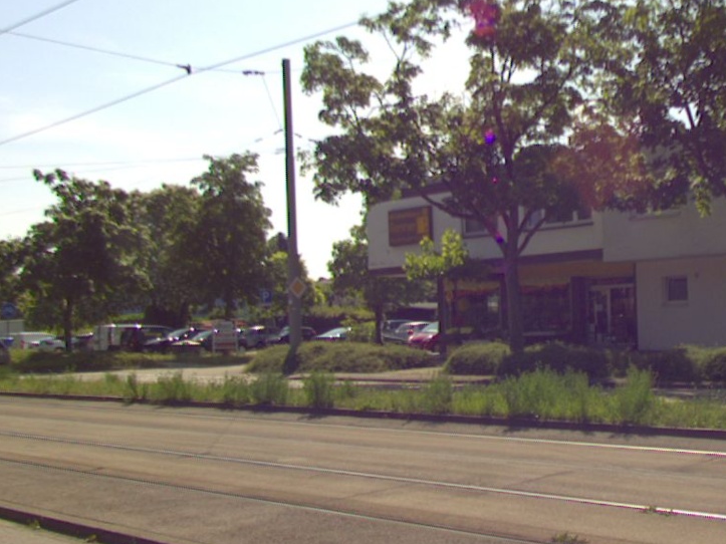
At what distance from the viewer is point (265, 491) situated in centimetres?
942

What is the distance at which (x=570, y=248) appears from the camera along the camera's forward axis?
3432 centimetres

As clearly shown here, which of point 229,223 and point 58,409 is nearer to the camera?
point 58,409

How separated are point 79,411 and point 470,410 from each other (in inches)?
400

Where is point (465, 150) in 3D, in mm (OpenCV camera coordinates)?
(2613, -2949, 25072)

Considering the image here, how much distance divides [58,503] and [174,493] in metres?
1.01

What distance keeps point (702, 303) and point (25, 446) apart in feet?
78.0

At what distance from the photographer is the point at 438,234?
39.2m

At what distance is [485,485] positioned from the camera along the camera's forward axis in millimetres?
9076

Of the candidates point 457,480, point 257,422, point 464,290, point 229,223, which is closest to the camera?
point 457,480

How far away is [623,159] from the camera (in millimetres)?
29475

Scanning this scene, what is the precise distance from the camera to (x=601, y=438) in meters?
12.0

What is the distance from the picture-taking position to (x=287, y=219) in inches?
1388

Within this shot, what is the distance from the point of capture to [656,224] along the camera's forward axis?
3160cm

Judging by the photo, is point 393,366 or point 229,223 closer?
point 393,366

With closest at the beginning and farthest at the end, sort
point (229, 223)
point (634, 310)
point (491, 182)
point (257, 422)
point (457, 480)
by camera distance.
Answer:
point (457, 480)
point (257, 422)
point (491, 182)
point (634, 310)
point (229, 223)

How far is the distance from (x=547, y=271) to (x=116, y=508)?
98.7ft

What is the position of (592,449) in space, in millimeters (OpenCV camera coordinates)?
(2671, 1990, 11303)

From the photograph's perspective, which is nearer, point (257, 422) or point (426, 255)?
point (257, 422)

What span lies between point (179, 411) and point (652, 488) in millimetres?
12913

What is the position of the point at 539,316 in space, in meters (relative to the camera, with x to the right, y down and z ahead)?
(8.05, 1.93, 44.73)

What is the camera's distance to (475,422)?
1411 cm

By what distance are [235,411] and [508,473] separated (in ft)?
30.6
